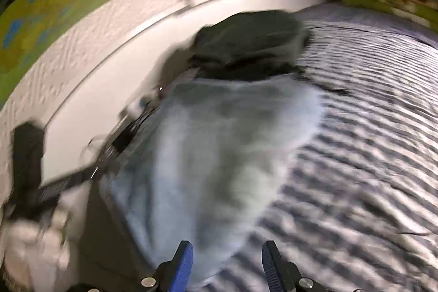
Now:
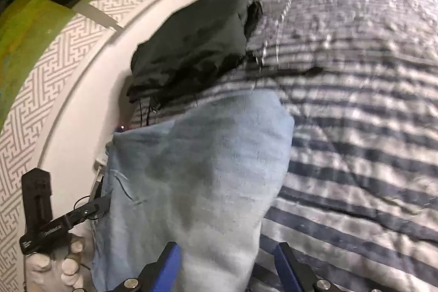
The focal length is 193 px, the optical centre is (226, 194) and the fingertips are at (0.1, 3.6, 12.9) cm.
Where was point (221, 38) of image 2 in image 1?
[284, 48]
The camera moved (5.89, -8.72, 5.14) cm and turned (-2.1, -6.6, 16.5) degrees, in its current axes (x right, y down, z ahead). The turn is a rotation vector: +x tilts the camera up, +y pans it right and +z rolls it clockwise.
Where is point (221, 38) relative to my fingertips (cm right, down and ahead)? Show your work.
Same point in image 1: (284, 48)
Lens distortion: too large to triangulate
Estimated depth ≈ 19.2 cm
Right of the camera ≈ -0.7 cm
Down from the camera ≈ -20.6 cm
From the fingertips = (right, down, depth) - fingertips = (-0.7, -20.6, 19.2) - (0.1, 3.6, 12.9) = (-0.8, -24.2, 6.3) cm
Between the fingers? no
